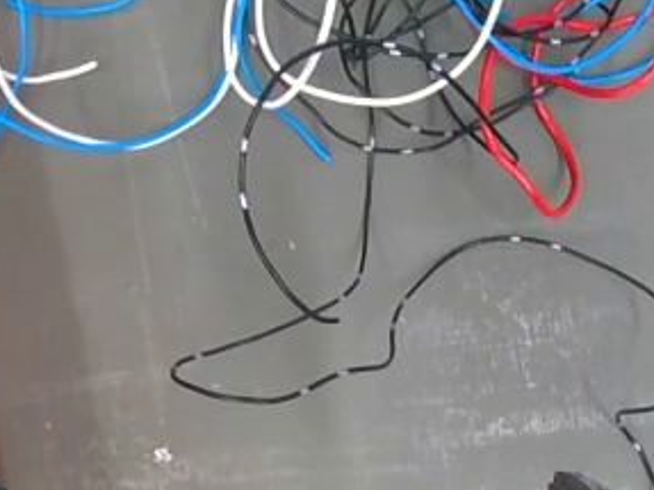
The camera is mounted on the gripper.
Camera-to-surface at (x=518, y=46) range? 299 millimetres
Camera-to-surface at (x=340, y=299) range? 295 millimetres
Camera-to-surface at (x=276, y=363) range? 293 millimetres
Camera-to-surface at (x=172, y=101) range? 297 millimetres
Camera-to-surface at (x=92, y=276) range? 294 millimetres
